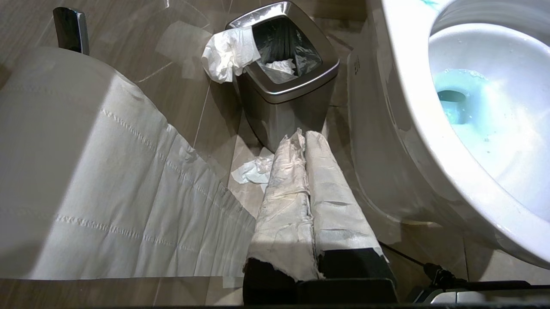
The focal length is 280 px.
Looking through the camera, the toilet-paper roll located at 64,150 is about 12.1 centimeters away.
Of the spot at 123,134 and the spot at 444,142, the camera is farther from the spot at 444,142.
From the look of it, the spot at 215,129 is 64.8 centimeters from the camera.
As for the spot at 425,102 and the spot at 530,118, the farther away is the spot at 530,118.
When the spot at 208,53 and the spot at 265,12 are compared by distance to the camera, the closer is the spot at 208,53.
